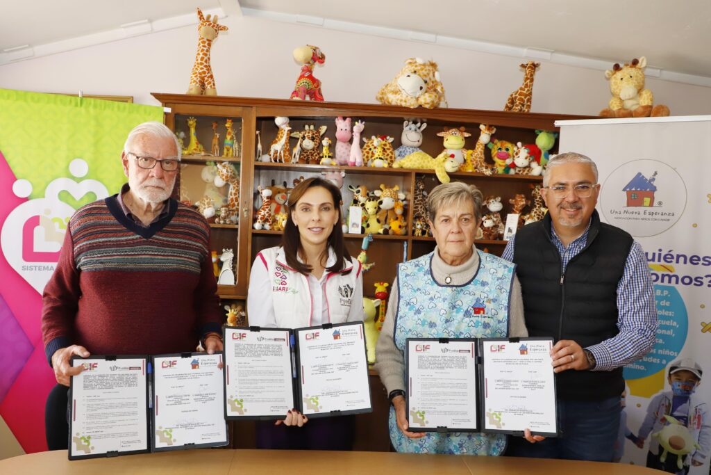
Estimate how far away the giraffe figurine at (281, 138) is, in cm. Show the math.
Edge pixels: (280, 116), (279, 162)
Physical size ~ 29.6 cm
Size in pixels = sqrt((280 - 279)**2 + (162 - 116)**2) = 46 px
Focal length ~ 520 px
Depth = focal length * physical size / size in pixels = 520 * 29.6 / 46 = 334.6 cm
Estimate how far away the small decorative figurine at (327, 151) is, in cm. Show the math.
Edge pixels: (324, 137), (332, 165)
Physical size ~ 19.4 cm
Size in pixels = sqrt((332 - 324)**2 + (165 - 137)**2) = 29 px
Depth = focal length * physical size / size in pixels = 520 * 19.4 / 29 = 347.9 cm
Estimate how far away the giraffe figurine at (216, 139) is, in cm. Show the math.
Edge pixels: (215, 121), (215, 156)
Physical size ~ 22.0 cm
Size in pixels = 156 - 121 = 35 px
Depth = focal length * physical size / size in pixels = 520 * 22.0 / 35 = 326.9 cm
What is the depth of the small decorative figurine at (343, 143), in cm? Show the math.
Edge pixels: (343, 117), (343, 165)
Physical size ~ 31.5 cm
Size in pixels = 165 - 117 = 48 px
Depth = focal length * physical size / size in pixels = 520 * 31.5 / 48 = 341.2 cm
